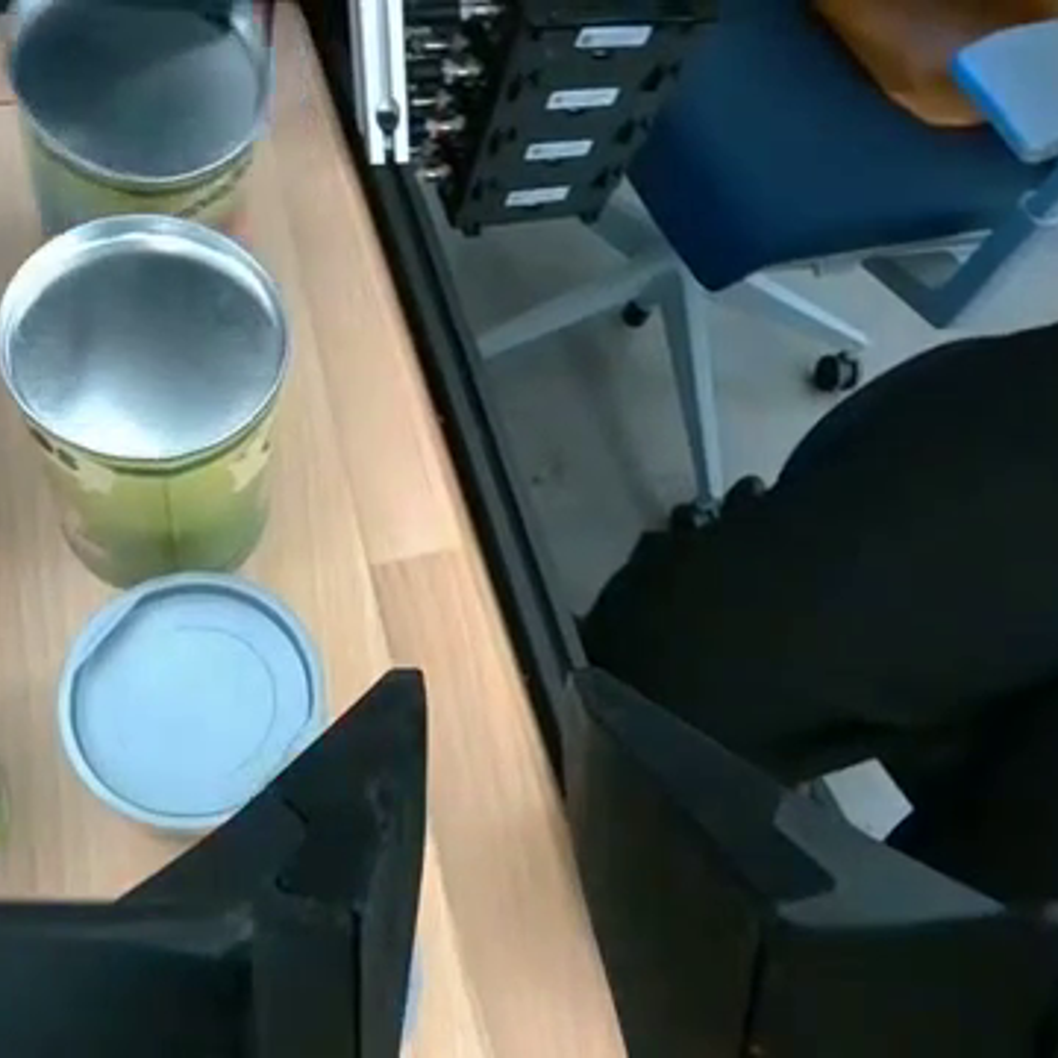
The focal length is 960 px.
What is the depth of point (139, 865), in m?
0.27
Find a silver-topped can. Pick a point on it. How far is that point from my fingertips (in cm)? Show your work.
Where the fingertips would meet: at (491, 707), depth: about 11.0 cm
Silver-topped can: at (142, 333), depth: about 22.3 cm
Ahead = object depth - fingertip depth = 22.3 - 11.0 = 11.3 cm
Right of the fingertips: about -7.1 cm
Down from the fingertips: about -6.8 cm
Distance = sqrt(ahead^2 + right^2 + down^2) = sqrt(11.3^2 + (-7.1)^2 + (-6.8)^2) = 15.0 cm
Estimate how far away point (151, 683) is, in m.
0.24
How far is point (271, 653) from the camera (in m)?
0.25
